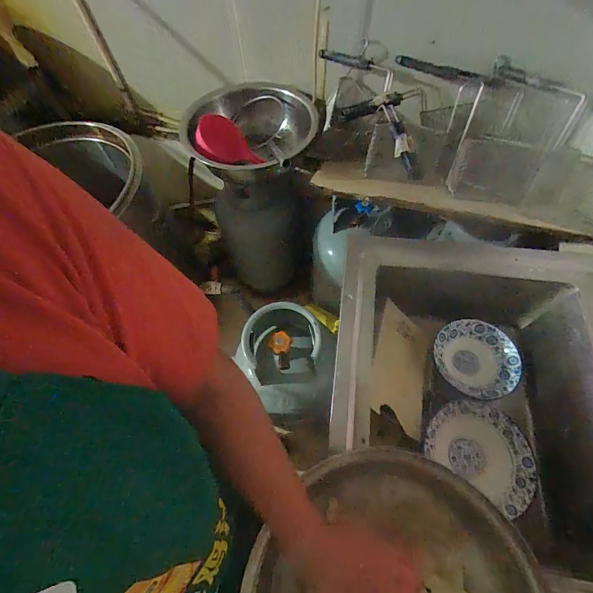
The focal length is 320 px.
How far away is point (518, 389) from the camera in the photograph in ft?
2.413

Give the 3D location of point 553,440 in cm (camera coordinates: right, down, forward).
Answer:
(54.0, 30.2, 67.8)

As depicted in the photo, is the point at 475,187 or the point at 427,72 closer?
the point at 427,72

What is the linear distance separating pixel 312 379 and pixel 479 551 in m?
0.458

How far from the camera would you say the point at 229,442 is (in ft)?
1.129

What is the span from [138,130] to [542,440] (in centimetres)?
170.3

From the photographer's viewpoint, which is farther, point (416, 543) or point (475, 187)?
point (475, 187)

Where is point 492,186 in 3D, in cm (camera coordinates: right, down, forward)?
(52.5, -29.6, 86.7)

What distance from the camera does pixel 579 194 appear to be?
29.66 inches

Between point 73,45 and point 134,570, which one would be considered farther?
point 73,45

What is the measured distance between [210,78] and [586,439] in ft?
4.478

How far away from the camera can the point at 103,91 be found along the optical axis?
1.294 metres

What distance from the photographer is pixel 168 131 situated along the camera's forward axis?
127.4cm

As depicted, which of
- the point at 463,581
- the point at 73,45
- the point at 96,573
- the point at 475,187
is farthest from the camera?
the point at 73,45

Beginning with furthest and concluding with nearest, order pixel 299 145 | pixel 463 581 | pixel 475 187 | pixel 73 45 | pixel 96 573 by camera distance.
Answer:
1. pixel 73 45
2. pixel 299 145
3. pixel 475 187
4. pixel 463 581
5. pixel 96 573

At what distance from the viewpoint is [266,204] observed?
3.674 ft

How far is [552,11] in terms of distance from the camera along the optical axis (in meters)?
0.740

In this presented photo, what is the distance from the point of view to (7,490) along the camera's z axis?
14.7cm

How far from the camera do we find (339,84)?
38.87 inches

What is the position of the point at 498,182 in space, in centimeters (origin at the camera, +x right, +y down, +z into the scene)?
(53.7, -30.3, 85.9)

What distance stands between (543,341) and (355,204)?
0.584m

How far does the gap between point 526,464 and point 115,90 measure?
1.771 meters

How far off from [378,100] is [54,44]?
1.216 metres
